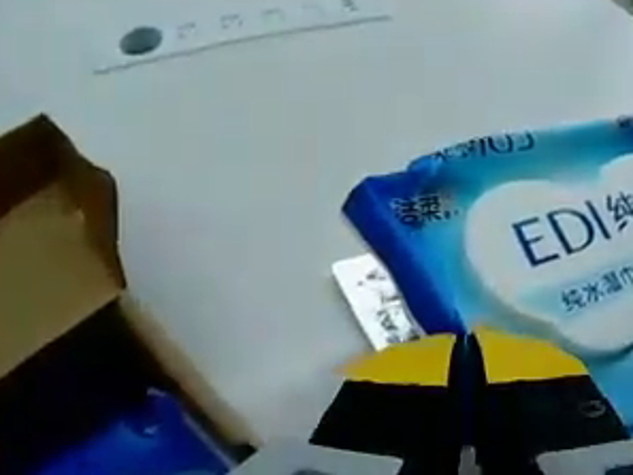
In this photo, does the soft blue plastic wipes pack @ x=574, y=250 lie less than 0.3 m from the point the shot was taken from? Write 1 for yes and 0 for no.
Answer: 1
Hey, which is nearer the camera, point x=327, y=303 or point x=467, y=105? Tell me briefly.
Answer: Point x=327, y=303 is in front.
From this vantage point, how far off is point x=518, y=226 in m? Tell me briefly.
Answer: 0.14 m.
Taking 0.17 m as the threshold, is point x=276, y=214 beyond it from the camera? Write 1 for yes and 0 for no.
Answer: 1
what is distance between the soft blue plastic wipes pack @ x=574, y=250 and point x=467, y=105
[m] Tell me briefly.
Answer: They're about 0.24 m apart.
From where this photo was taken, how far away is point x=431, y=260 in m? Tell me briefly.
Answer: Estimated at 0.13 m.
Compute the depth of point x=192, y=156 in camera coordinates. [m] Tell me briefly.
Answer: Estimated at 0.29 m.
